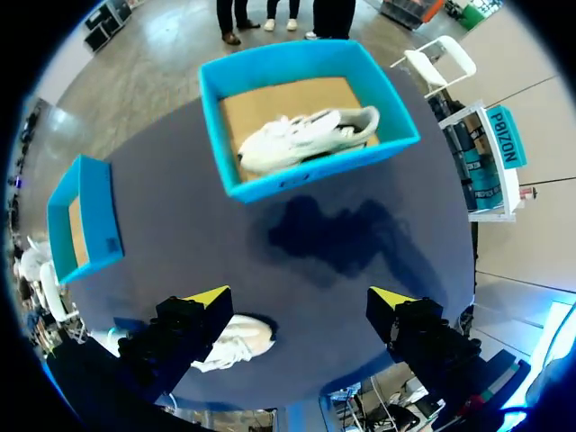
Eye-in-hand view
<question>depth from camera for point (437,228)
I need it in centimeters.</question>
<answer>About 46.1 centimeters</answer>
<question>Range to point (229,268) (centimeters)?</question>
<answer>About 39.3 centimeters</answer>
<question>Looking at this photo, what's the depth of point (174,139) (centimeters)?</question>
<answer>About 37.4 centimeters</answer>
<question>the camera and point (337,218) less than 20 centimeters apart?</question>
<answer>No</answer>
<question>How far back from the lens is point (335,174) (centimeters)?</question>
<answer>About 42.1 centimeters</answer>
